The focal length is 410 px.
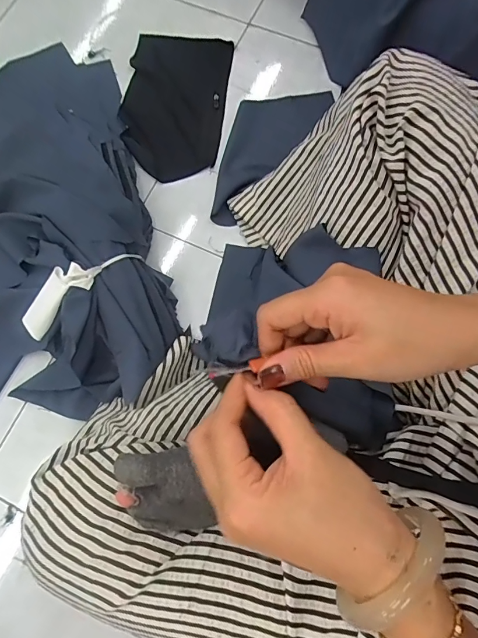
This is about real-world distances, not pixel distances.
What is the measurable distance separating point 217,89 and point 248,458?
601 mm

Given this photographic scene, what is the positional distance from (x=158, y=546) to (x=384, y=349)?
0.862 ft

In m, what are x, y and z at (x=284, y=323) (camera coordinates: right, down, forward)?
(0.027, 0.003, 0.242)

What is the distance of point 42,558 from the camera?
0.361 metres

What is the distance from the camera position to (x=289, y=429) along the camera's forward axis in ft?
0.710

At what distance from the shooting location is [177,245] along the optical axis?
0.586 metres

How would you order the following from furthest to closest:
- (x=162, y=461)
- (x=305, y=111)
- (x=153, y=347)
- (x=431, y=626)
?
1. (x=305, y=111)
2. (x=153, y=347)
3. (x=162, y=461)
4. (x=431, y=626)

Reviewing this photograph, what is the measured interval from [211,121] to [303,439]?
55.7cm

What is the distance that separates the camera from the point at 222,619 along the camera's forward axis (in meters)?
0.336

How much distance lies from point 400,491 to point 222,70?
0.636 meters

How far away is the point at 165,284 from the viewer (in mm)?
540

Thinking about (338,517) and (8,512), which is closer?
(338,517)

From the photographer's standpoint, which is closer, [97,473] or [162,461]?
[162,461]

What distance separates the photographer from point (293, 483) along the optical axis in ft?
0.665

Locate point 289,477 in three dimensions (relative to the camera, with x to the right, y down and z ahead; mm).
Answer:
(25, 78, 204)

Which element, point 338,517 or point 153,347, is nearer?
point 338,517

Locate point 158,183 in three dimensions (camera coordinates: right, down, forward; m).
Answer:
(-0.119, -0.199, 0.608)

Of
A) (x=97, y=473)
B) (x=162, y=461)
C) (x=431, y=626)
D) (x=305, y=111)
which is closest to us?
(x=431, y=626)

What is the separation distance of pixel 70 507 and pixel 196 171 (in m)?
0.466

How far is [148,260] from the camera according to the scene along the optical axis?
1.919 ft

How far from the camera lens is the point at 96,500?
1.195 ft

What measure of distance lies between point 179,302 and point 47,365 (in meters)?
0.190

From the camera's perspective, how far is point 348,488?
204 millimetres
